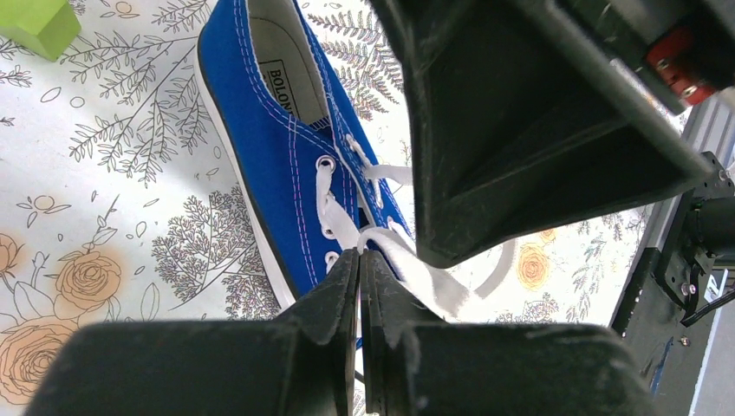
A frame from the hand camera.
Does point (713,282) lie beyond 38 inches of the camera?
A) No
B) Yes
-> A
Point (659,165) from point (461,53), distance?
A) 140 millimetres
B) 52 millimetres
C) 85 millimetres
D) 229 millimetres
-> B
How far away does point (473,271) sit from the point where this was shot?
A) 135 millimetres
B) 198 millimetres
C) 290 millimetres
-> C
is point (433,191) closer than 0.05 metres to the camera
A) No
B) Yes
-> A
